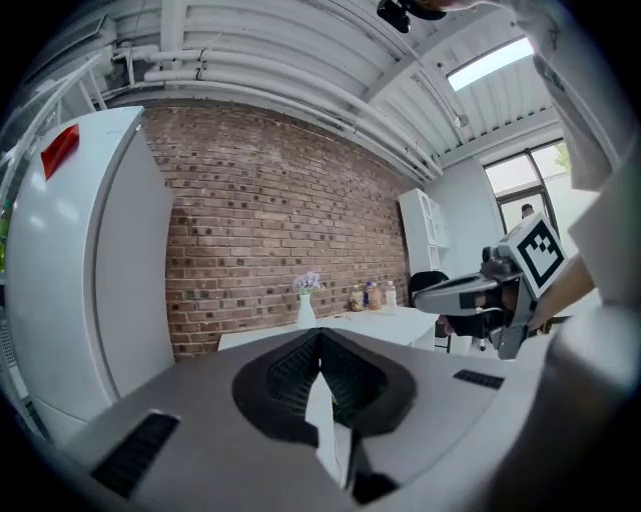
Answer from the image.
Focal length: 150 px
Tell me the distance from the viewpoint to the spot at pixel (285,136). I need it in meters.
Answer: about 1.088 meters
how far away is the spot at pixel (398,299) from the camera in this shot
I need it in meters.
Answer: about 1.466 meters
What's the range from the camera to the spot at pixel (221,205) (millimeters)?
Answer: about 794 millimeters
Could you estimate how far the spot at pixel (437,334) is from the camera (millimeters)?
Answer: about 1088 millimeters
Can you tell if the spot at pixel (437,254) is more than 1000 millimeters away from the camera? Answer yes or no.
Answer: yes
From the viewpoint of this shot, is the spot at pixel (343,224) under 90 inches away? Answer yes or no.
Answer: yes
